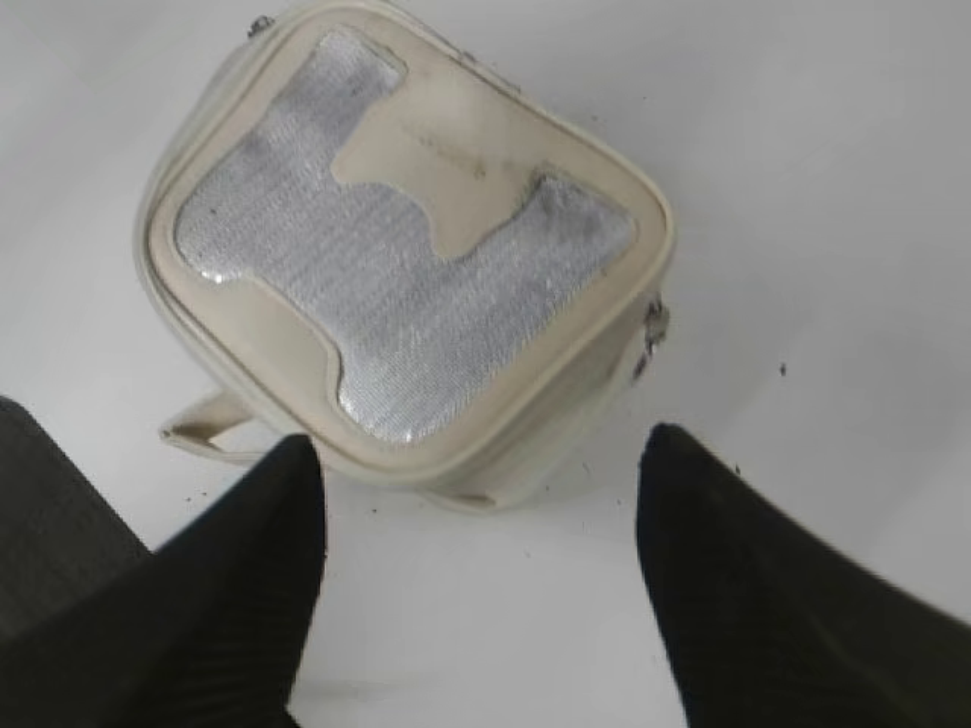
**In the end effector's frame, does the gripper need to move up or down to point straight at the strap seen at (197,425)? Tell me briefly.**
It's down in the gripper's frame.

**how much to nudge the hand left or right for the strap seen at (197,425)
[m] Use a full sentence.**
The left/right displacement of the strap seen at (197,425) relative to the tool tip is 0.15 m left.

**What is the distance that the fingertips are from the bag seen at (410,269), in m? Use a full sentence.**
The bag seen at (410,269) is located 0.14 m from the end effector's fingertips.

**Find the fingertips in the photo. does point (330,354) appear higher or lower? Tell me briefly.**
In the photo, point (330,354) appears higher than the fingertips.

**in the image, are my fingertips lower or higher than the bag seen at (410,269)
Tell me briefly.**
The fingertips are lower in the image.

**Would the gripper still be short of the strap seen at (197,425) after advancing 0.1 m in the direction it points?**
yes

